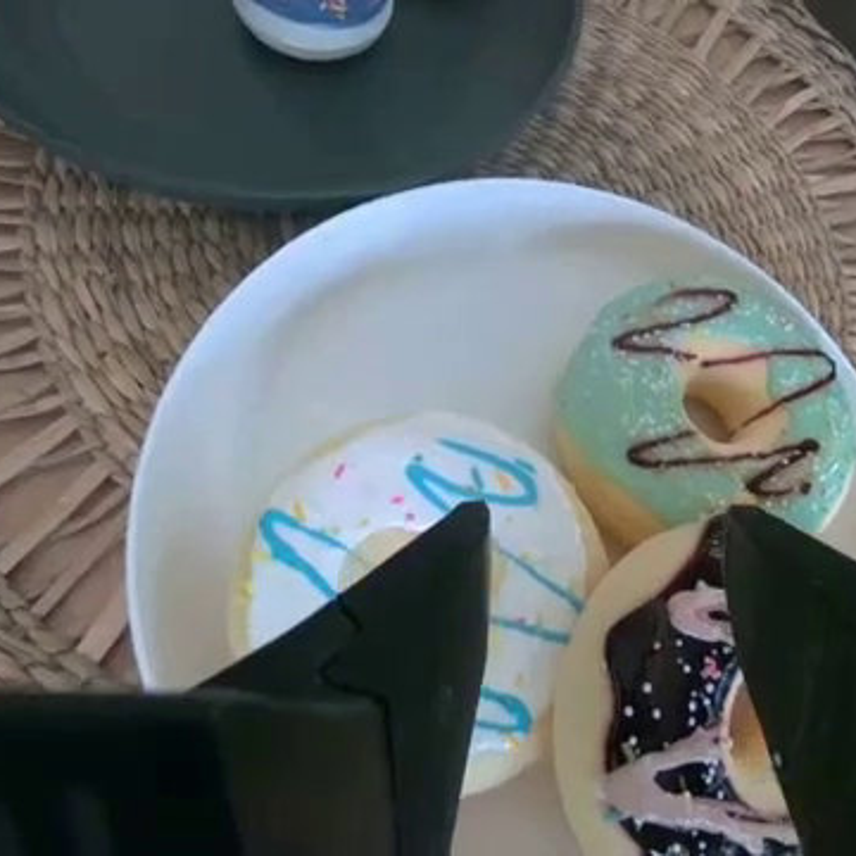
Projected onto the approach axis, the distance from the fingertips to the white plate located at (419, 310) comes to 118 mm.
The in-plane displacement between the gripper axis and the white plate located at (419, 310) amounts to 44 mm to the left and 10 mm up.
